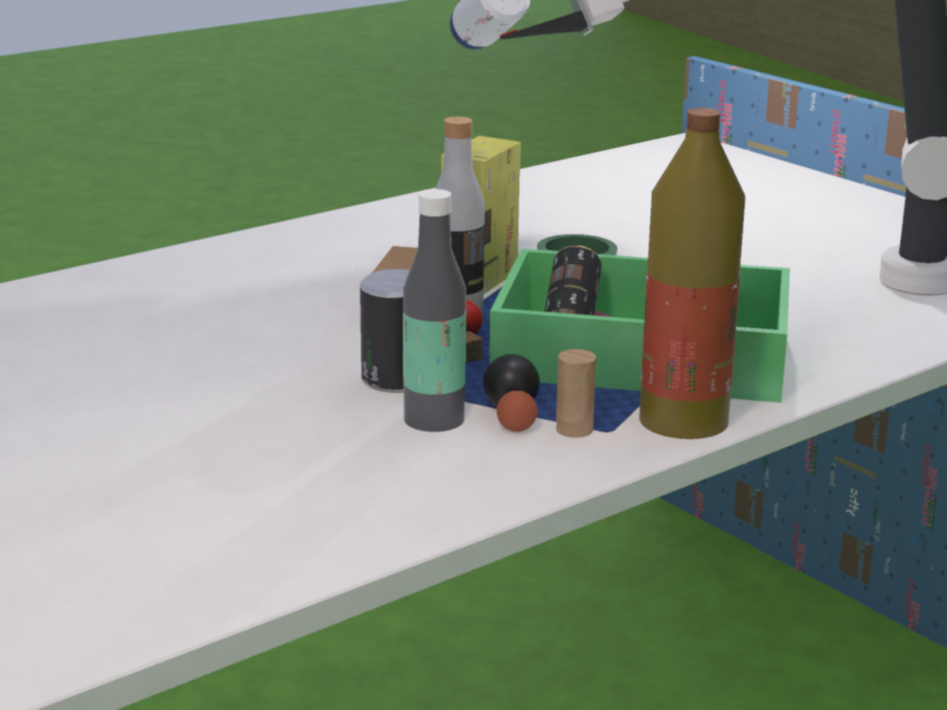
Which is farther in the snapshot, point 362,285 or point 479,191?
point 479,191

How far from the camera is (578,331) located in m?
1.70

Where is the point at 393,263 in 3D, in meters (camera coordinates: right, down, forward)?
(-0.091, -0.105, 1.898)

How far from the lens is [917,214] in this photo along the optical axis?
196.3cm

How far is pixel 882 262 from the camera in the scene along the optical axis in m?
2.00

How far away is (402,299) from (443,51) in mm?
4665

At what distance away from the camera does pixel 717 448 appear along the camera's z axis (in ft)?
5.21

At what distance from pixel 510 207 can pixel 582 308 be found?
27.1 centimetres

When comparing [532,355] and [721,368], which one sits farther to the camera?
[532,355]

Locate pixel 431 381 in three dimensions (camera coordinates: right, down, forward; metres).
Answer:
(-0.040, 0.025, 1.594)

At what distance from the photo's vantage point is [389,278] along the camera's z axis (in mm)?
1691

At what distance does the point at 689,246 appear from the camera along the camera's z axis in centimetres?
153.2

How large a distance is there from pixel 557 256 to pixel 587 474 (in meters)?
0.36

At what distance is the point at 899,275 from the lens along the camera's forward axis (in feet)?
6.50

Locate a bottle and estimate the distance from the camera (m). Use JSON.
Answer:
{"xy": [692, 287], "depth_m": 1.546}

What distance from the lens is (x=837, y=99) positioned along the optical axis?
7.860ft

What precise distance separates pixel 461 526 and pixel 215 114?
4059 mm

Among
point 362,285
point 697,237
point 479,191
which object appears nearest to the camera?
point 697,237
